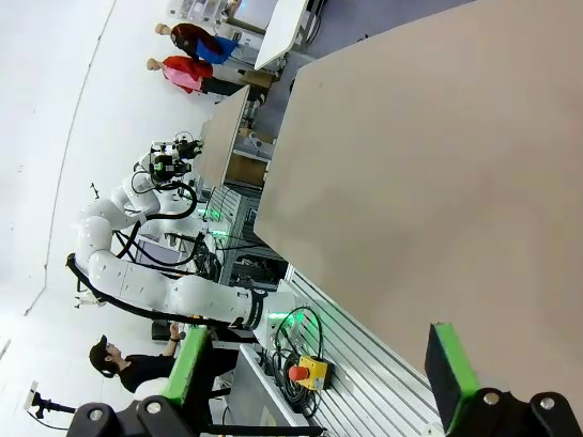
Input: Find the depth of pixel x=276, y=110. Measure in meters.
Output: 4.93 metres
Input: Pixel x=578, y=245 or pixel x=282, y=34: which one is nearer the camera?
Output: pixel x=578, y=245
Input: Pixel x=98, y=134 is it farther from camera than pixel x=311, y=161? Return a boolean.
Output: true
